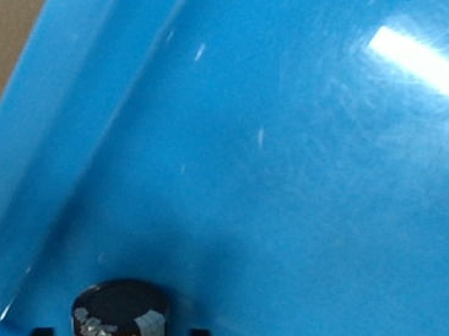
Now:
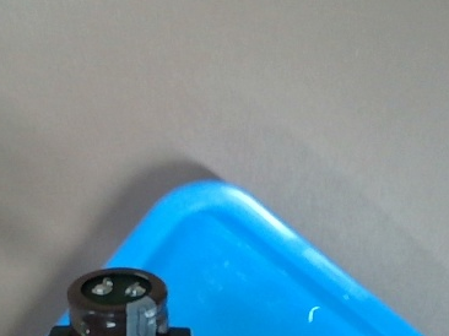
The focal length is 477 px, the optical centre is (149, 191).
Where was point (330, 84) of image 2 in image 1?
out of view
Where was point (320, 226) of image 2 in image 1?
out of view
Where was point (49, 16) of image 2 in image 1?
out of view
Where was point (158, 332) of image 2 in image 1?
moved
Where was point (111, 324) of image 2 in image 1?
moved
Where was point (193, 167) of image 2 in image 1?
out of view
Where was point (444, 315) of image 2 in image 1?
out of view
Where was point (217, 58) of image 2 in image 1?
out of view
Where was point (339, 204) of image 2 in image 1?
out of view
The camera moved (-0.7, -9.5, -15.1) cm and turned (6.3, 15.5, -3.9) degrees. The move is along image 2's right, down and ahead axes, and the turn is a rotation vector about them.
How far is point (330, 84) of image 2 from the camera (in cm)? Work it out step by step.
Match in image 1: out of view, so can't triangulate
Depth ≈ 26.7 cm
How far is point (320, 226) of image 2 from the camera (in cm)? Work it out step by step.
Match in image 1: out of view, so can't triangulate
Depth ≈ 28.7 cm
